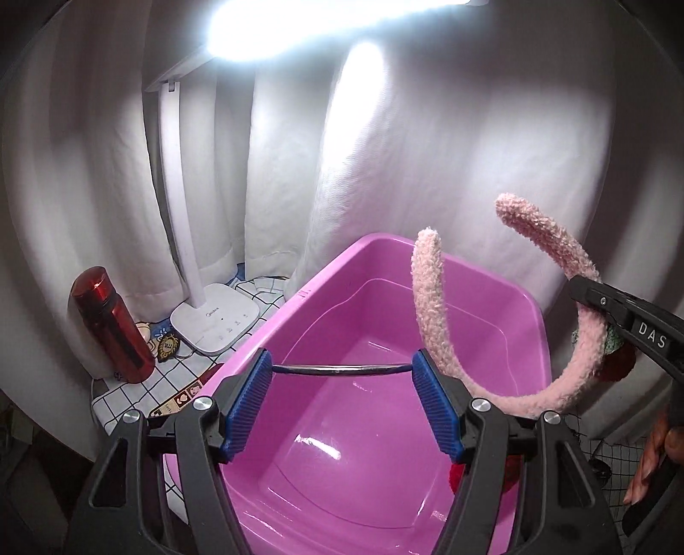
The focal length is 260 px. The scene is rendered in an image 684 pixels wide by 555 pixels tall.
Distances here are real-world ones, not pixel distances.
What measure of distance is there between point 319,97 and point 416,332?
0.387m

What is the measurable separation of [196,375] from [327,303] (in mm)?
249

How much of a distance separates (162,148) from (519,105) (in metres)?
0.437

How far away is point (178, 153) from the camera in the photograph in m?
0.268

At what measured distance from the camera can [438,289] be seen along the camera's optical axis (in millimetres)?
136

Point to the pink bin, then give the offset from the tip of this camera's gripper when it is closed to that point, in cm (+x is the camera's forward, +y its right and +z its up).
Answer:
[492,295], offset (17.4, 19.8, 2.2)

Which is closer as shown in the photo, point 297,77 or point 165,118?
point 165,118

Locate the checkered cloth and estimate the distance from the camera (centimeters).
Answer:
[171, 380], 32.4 centimeters

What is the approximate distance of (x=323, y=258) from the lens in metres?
0.327

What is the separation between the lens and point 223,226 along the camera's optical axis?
0.445 meters

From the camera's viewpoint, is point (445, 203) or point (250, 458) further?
point (445, 203)

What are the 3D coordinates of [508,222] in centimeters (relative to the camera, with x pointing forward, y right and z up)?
(16.4, 12.5, 4.7)

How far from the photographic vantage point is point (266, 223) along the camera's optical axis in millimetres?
434

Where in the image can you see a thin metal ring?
[338, 369]

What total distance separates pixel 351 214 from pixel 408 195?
89mm

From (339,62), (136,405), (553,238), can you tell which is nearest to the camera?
(553,238)

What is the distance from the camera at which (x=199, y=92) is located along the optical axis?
25.1 cm

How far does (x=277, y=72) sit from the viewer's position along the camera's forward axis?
10.18 inches

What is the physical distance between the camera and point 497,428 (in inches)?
2.32

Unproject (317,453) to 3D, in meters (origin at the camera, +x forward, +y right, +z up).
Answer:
(0.279, -0.031, -0.211)
